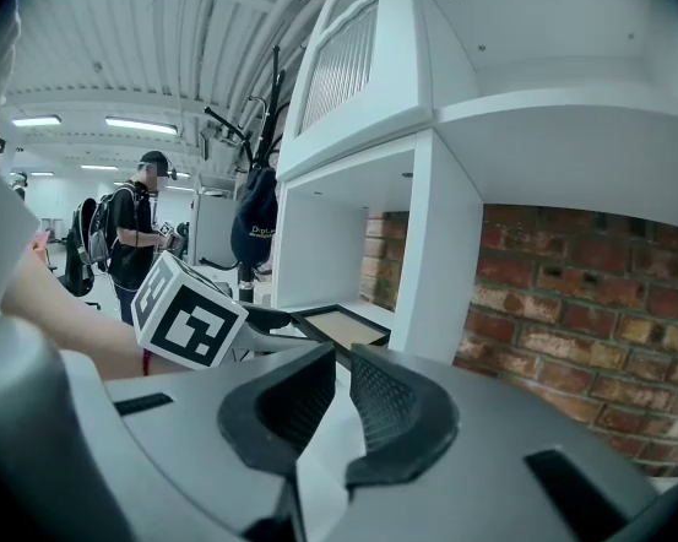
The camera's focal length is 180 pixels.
What's the z-distance of the spot at pixel (220, 104) from the camera?
Options: 0.816 m | 1.745 m | 3.731 m
Answer:
1.745 m
Depth reading at the spot at pixel (388, 144)?
Options: 0.030 m | 0.066 m | 0.143 m | 0.312 m
Answer:
0.143 m
Is the spot at pixel (421, 164) more remote from the camera than the spot at pixel (244, 210)?
Options: Yes | No
Answer:
No
The spot at pixel (183, 161) is how far from the camera?
Options: 23.308 m | 5.765 m | 2.867 m | 11.591 m
Answer:
2.867 m
I'd like to know the distance between the spot at pixel (388, 144) and the spot at pixel (220, 104).
Options: 8.711 m | 3.188 m | 5.269 m
Answer:
3.188 m
depth of the spot at pixel (343, 217)
Options: 1.798 m | 0.196 m | 0.411 m | 0.859 m
Answer:
0.411 m
Report the depth value at the spot at pixel (347, 239).
Options: 0.431 m | 1.350 m | 0.763 m
Answer:
0.431 m
